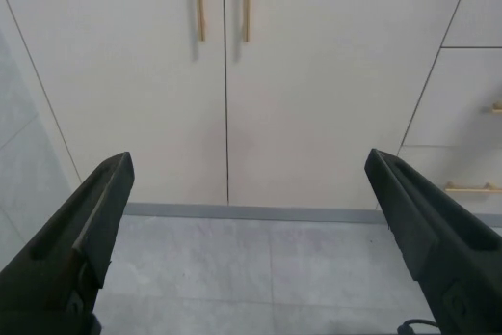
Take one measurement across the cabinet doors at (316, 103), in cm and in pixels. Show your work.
Actual span ≈ 42.2 cm
Endpoints: (228, 103), (415, 103)
Apparent span = 415 - 228 = 187 px
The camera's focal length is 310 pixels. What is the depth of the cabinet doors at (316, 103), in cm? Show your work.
Depth = focal length * actual span / apparent span = 310 * 42.2 / 187 = 70.0 cm
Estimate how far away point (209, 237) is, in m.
0.987
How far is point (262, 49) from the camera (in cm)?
63.5
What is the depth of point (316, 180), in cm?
85.9
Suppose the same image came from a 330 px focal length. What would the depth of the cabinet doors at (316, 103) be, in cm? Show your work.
Depth = focal length * actual span / apparent span = 330 * 42.2 / 187 = 74.5 cm
